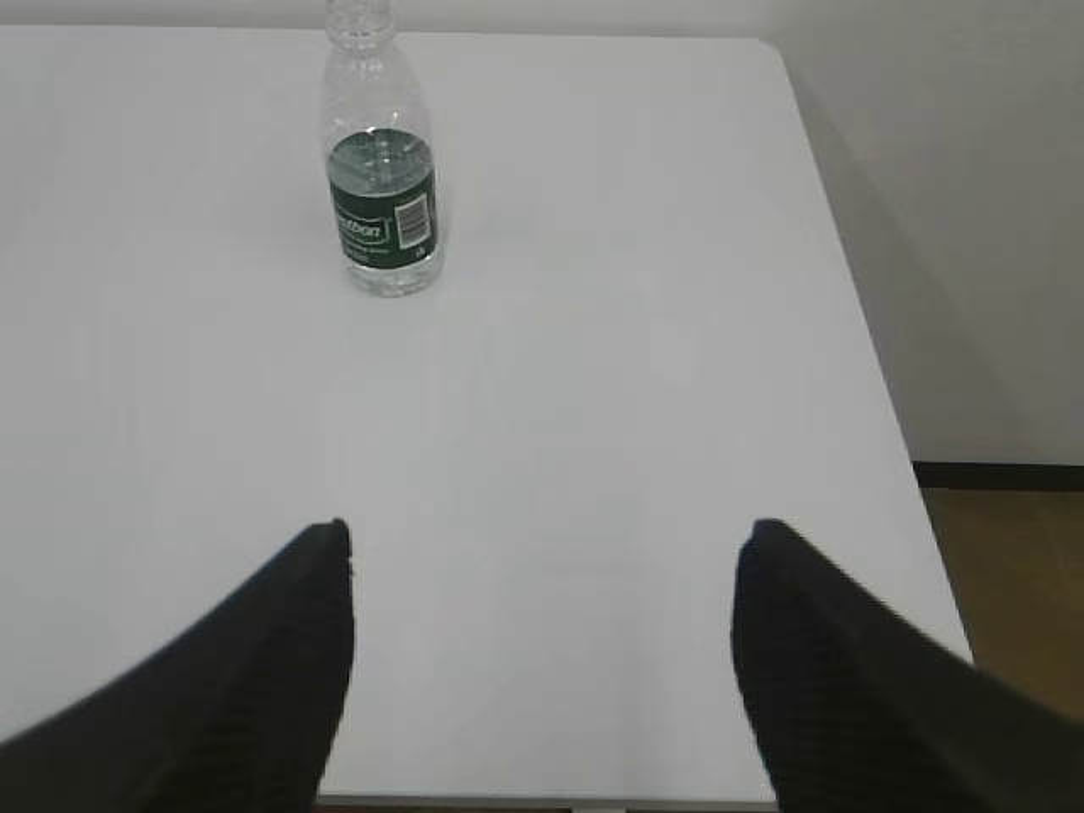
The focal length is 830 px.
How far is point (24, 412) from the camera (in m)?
0.444
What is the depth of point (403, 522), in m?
0.410
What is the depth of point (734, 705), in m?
0.357
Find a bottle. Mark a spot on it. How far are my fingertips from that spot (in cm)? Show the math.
Where the fingertips would meet: pixel (537, 550), depth: about 12.1 cm
Bottle: pixel (381, 168), depth: about 44.0 cm
Forward = object depth - fingertip depth = 44.0 - 12.1 = 31.9 cm
Right of the fingertips: about -8.5 cm
Down from the fingertips: about -13.5 cm
Straight-line distance = sqrt(forward^2 + right^2 + down^2) = sqrt(31.9^2 + (-8.5)^2 + (-13.5)^2) = 35.7 cm
